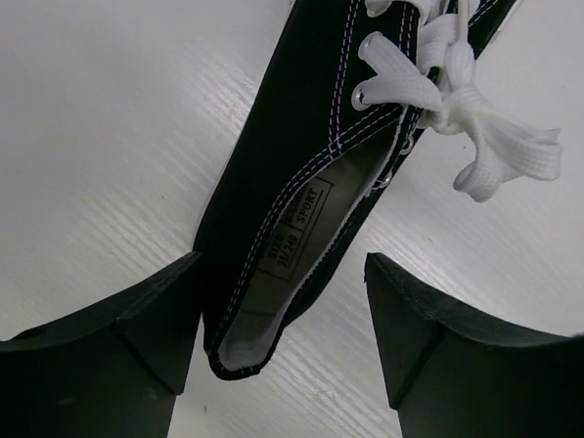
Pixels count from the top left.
Q1. So how far away from us is point (x=450, y=430) in this picture? I need it in centimetres. Digits only.
A1. 7.2

Q2. So how far away from us is point (x=6, y=121) in this picture? I need it in centimetres. Digits only.
A2. 17.6

Q3. So how far away from us is point (x=523, y=251) in this picture? I need it in centimetres. Digits only.
A3. 20.1

Q4. So how far away from us is point (x=94, y=387) in this picture? I need it in centimetres. Digits only.
A4. 7.1

Q5. So how far away from us is point (x=212, y=361) in this picture? I need it in centimetres. Digits only.
A5. 11.8

Q6. So how far away from us is point (x=449, y=278) in this picture? I need it in centimetres. Digits only.
A6. 19.9

